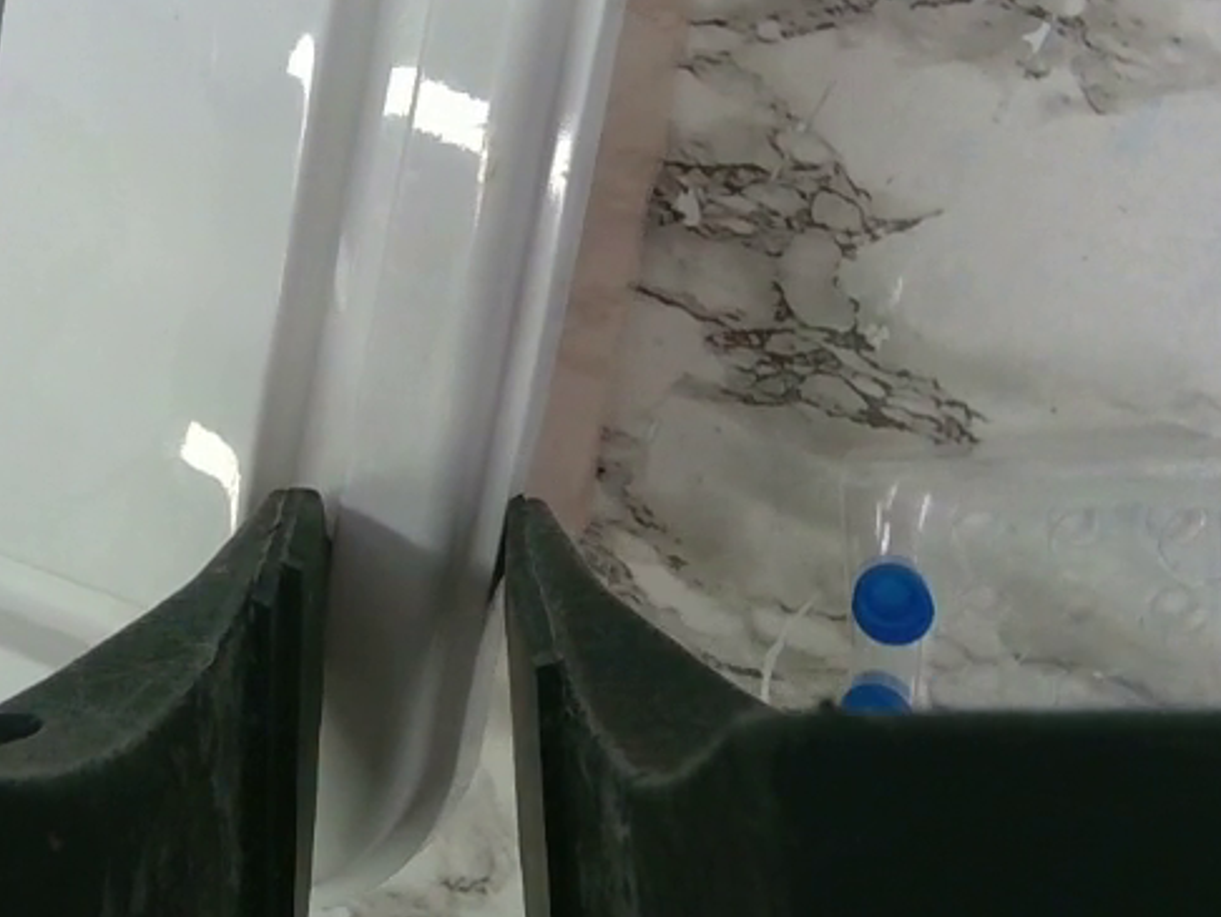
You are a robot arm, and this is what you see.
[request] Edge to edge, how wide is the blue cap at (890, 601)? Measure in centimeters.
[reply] 1.3 cm
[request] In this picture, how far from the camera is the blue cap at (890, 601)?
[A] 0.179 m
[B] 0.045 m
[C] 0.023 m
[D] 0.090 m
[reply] A
